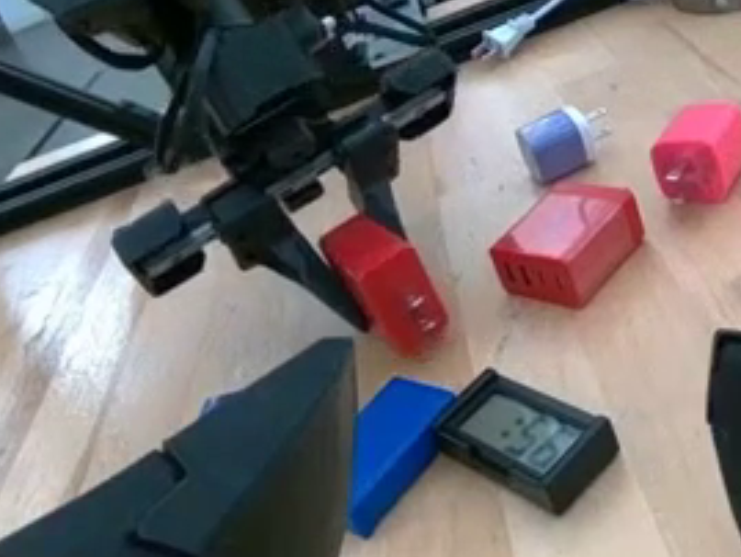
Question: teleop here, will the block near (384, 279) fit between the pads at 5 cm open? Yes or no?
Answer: Yes

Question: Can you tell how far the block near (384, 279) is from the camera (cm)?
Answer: I'd say 37.2 cm.

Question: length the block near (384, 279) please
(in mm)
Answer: Probably 69 mm.

